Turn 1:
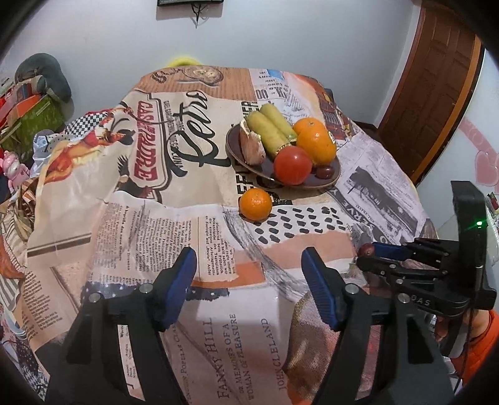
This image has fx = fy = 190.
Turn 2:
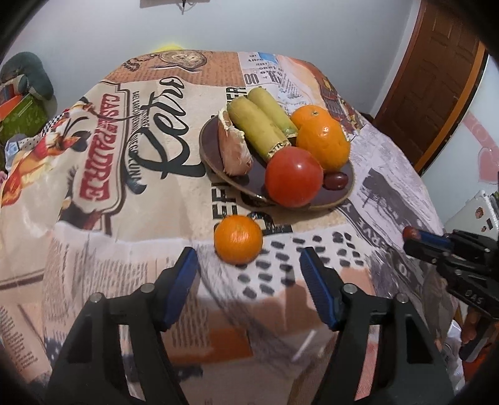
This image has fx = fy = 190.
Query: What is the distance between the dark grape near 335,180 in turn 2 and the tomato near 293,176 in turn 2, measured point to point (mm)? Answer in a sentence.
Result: I get 87mm.
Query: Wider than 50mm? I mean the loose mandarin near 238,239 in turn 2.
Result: nope
